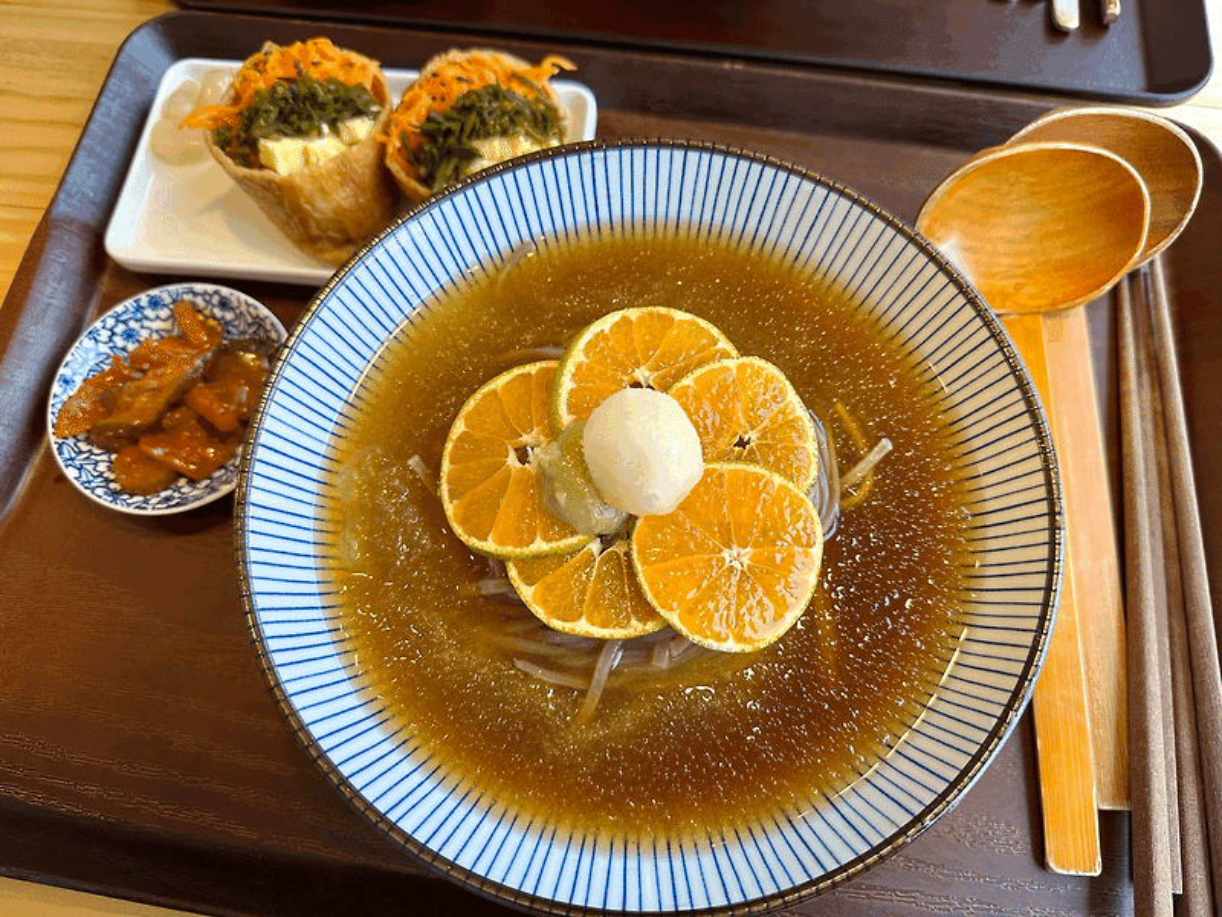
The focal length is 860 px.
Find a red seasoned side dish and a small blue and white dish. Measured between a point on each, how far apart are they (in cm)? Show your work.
Red seasoned side dish: at (170, 404), depth ≈ 27.1 cm
Small blue and white dish: at (124, 341), depth ≈ 28.3 cm
Gap across the image ≈ 3.0 cm
Depth gap = 28.3 − 27.1 = 1.2 cm
Distance = √(gap across the image² + depth gap²) = √(3.0² + 1.2²) = 3.2 cm
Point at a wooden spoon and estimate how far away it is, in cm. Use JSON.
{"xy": [1033, 271], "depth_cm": 28.3}
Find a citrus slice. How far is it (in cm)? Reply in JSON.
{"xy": [503, 468], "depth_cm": 23.4}
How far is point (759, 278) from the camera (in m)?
0.259
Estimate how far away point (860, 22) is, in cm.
33.4
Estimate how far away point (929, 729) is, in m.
0.215
